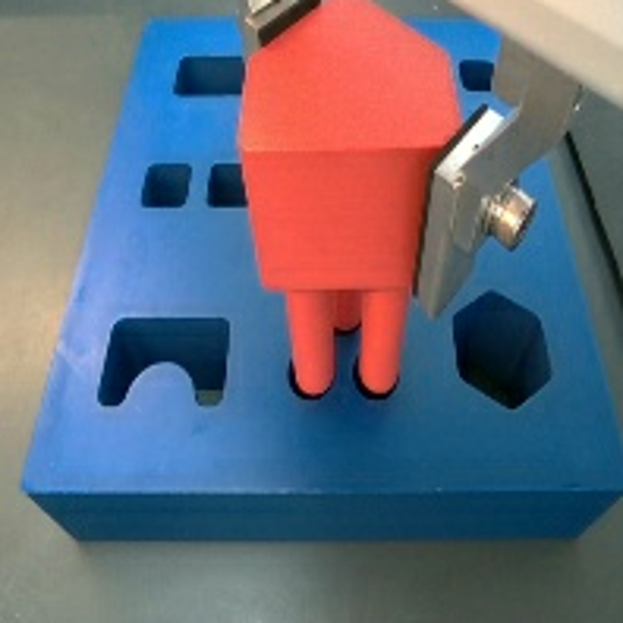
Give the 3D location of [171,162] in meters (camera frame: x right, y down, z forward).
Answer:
(-0.071, -0.057, 0.253)

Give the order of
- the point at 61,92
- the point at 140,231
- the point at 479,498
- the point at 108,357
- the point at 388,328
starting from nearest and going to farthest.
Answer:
the point at 388,328 < the point at 479,498 < the point at 108,357 < the point at 140,231 < the point at 61,92

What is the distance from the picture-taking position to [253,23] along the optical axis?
128mm

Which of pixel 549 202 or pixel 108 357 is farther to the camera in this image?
pixel 549 202

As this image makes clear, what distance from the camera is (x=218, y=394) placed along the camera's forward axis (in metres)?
0.25

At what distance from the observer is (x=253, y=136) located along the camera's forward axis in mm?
112

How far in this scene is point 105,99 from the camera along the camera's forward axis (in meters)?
0.35

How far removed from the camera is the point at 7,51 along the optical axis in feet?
1.25

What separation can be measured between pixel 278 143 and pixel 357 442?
0.10 meters

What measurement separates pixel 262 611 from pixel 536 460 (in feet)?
0.40

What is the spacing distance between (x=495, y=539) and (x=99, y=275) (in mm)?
199

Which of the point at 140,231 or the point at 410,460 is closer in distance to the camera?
the point at 410,460

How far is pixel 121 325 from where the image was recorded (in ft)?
0.70

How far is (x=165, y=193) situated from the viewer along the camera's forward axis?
26.5 cm

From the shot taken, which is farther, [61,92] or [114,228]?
[61,92]

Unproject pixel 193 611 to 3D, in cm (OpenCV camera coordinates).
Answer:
(-5.0, 9.5, 20.8)

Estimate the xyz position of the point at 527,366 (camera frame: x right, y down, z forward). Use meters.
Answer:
(0.099, 0.019, 0.221)

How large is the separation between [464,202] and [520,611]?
0.529 ft

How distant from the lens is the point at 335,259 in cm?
13.0

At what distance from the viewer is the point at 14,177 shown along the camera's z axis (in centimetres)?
32.3

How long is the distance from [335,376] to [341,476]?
1.25 inches

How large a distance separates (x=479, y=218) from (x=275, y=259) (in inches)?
2.10

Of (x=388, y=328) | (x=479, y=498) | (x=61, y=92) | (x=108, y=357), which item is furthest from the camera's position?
(x=61, y=92)
